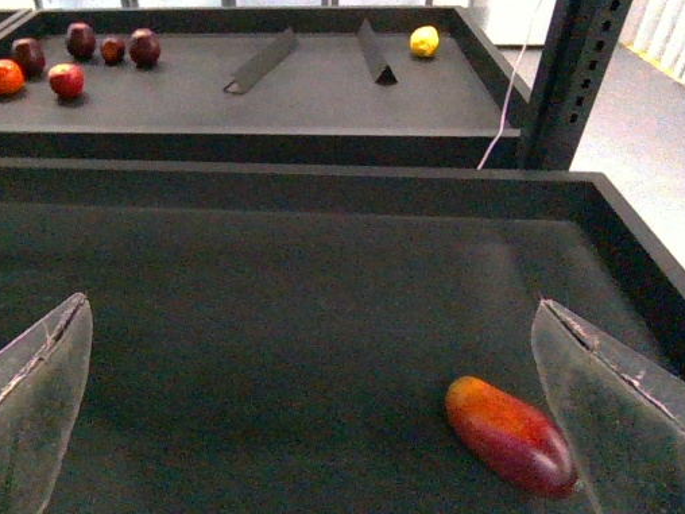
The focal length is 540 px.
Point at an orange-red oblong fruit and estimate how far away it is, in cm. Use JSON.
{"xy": [509, 435], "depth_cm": 46.2}
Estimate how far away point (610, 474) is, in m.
0.082
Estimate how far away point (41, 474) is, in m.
0.081
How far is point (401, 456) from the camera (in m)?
0.489
